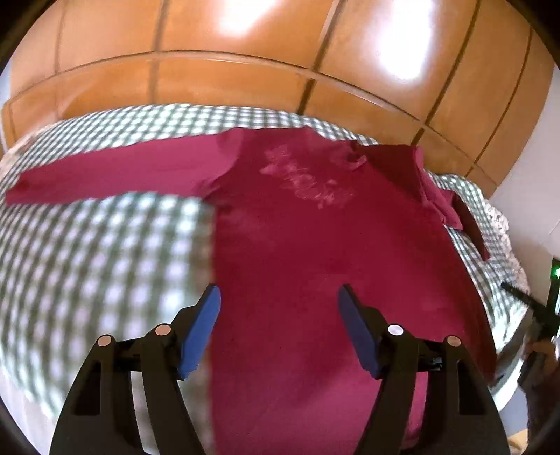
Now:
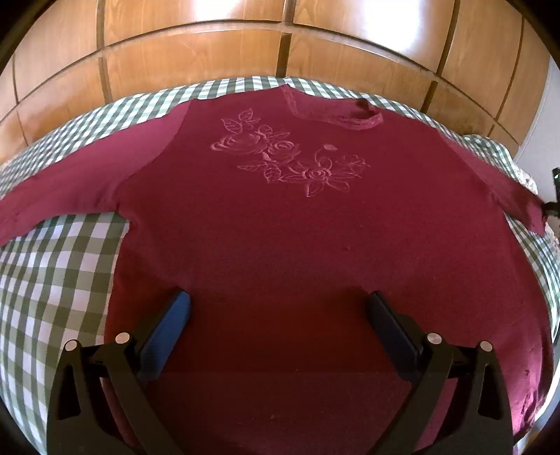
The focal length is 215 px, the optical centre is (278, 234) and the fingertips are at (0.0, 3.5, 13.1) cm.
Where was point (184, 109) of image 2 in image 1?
[240, 137]
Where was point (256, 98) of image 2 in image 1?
[286, 135]
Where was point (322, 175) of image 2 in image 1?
[326, 201]
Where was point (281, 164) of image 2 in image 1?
[304, 190]
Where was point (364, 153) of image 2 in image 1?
[352, 189]
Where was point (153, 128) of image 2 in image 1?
[210, 144]
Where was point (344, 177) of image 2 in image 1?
[338, 203]
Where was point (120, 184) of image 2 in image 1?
[203, 184]
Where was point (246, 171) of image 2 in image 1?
[284, 191]
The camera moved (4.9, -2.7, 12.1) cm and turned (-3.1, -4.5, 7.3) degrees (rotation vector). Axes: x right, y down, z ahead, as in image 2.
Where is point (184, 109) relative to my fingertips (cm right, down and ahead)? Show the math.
In image 1: (240, 137)
Lens distortion: too large to triangulate
Depth by eye: about 19.8 cm
Right of the camera: about -10.7 cm
Down from the camera: about -14.2 cm
From the fingertips = (right, down, depth) - fingertips = (-10.7, -14.2, 19.8) - (0.0, 3.5, 13.1) = (-10.7, -17.7, 6.7) cm
Between the fingers? no
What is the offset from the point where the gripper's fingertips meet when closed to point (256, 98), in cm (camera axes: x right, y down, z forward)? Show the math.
In image 1: (286, 135)
Lens distortion: too large to triangulate
Depth by eye: about 20.9 cm
Right of the camera: about -2.6 cm
Down from the camera: about -15.5 cm
From the fingertips = (right, down, depth) - fingertips = (-2.6, -15.5, 20.9) - (0.0, 3.5, 13.1) = (-2.6, -19.0, 7.8) cm
Between the fingers? no
